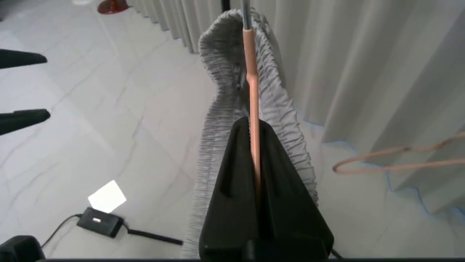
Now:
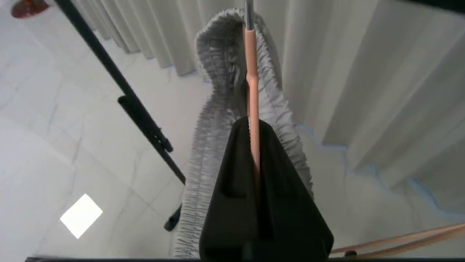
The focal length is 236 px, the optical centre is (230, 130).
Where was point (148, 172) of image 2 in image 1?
[198, 157]
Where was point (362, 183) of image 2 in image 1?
[403, 202]
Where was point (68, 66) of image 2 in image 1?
[138, 57]
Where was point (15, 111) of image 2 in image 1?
[90, 88]
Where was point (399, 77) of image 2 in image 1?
[459, 97]
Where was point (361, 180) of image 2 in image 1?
[401, 199]
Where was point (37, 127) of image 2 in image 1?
[106, 103]
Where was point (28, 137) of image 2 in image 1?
[98, 110]
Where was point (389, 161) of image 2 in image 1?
[434, 184]
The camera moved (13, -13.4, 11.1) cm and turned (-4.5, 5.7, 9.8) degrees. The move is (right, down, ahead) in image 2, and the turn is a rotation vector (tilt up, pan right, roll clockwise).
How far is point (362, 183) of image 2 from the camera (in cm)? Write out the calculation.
Same point in image 1: (403, 202)
Lens distortion: small
Corrected for the turn = (403, 202) rotated by (4.5, -5.7, -9.8) degrees = (374, 152)
Shift in y = 152 - 183 = -31 px
Pixels from centre = 152 - 130 = 22 px
Depth = (focal length · move down - pixels from centre · move ahead) / shift = (236 · (-13.4) - 22 · 11.1) / (-31) = (-3162.4 - 244.2) / (-31) = -3406.6 / (-31) = 109.9 cm
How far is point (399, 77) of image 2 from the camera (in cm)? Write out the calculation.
Same point in image 1: (459, 97)
Lens distortion: small
Corrected for the turn = (459, 97) rotated by (4.5, -5.7, -9.8) degrees = (412, 47)
Shift in y = 47 - 77 = -30 px
Pixels from centre = 47 - 130 = -83 px
Depth = (focal length · move down - pixels from centre · move ahead) / shift = (236 · (-13.4) - (-83) · 11.1) / (-30) = (-3162.4 - (-921.3)) / (-30) = -2241.1 / (-30) = 74.7 cm
